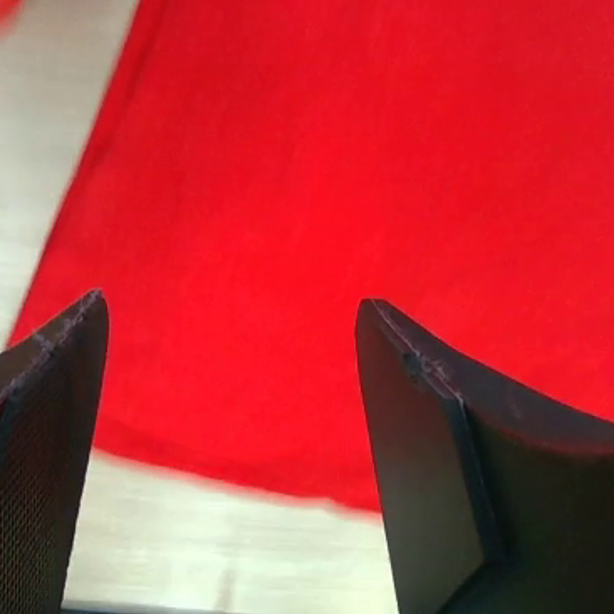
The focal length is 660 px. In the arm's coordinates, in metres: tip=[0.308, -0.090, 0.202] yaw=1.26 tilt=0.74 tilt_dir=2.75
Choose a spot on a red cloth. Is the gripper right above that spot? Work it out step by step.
Red cloth: pixel (448, 69)
Spot straight below the gripper: (213, 213)
Offset right in the picture ≈ 0.116 m
Offset up in the picture ≈ 0.071 m
Picture right, in the arm's axes = (cos(yaw), sin(yaw)) = (cos(1.26), sin(1.26)) = (0.306, 0.952)
Picture up, in the arm's axes = (-sin(yaw), cos(yaw)) = (-0.952, 0.306)
Move = offset right · picture right + offset up · picture up = 0.116 · (0.306, 0.952) + 0.071 · (-0.952, 0.306) = (-0.032, 0.132) m
Target = tip + move = (0.308, -0.090) + (-0.032, 0.132) = (0.276, 0.042) m
Length of the move = √((-0.032)² + 0.132²) = 0.136 m
Lined up (within 0.02 m)? 0.136 ≥ 0.02, so no
